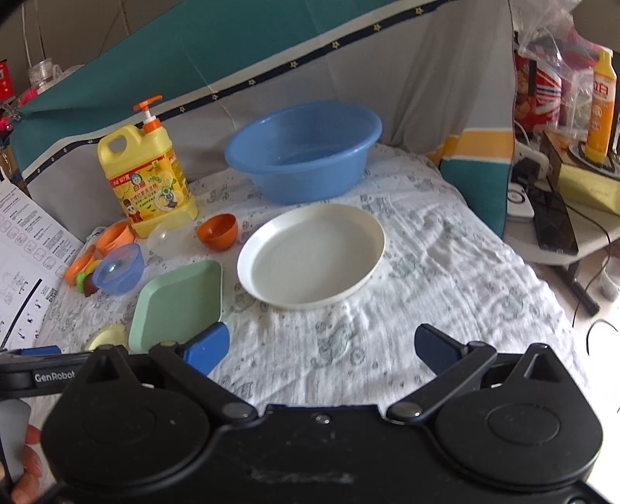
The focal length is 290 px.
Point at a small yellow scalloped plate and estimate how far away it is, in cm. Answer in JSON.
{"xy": [106, 335], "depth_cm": 32.7}
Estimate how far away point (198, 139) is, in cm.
57.4
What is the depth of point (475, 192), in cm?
44.7
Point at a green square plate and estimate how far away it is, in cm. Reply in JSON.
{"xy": [178, 302], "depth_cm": 35.8}
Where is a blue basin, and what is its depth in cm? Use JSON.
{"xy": [302, 151], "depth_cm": 59.2}
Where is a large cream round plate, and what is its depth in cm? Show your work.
Location: (310, 256)
Edge pixels: (238, 278), (385, 235)
Size in the image = √((385 − 238)² + (278 − 235)²) = 153 px
Real size ≈ 19.0 cm
Distance = focal length × real size / size in the image = 290 × 19.0 / 153 = 36.0 cm
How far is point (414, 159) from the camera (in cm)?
52.0
